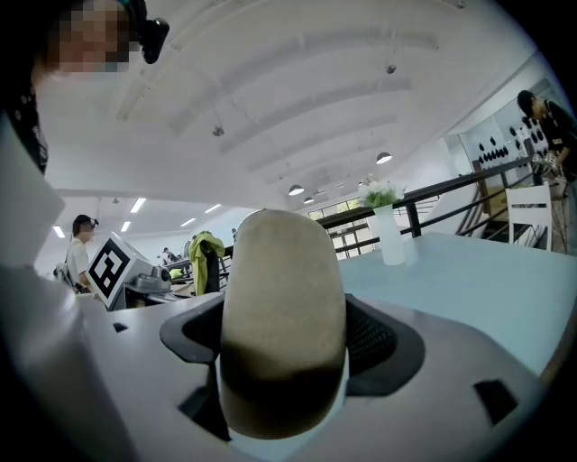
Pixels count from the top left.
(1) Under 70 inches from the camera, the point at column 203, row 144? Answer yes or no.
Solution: No.
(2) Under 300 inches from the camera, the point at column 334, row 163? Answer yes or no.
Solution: Yes.
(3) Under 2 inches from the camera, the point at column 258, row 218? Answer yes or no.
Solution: No.
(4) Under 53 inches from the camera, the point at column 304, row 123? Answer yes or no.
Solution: No.
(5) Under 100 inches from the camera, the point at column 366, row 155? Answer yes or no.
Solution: No.
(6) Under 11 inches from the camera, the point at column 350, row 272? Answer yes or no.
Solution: No.
